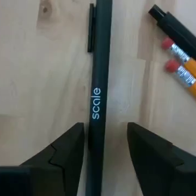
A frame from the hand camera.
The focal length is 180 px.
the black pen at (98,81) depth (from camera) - 10 centimetres.
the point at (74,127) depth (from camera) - 10 centimetres.
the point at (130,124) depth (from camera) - 10 centimetres.
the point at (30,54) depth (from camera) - 10 centimetres.
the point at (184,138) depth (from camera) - 11 centimetres.
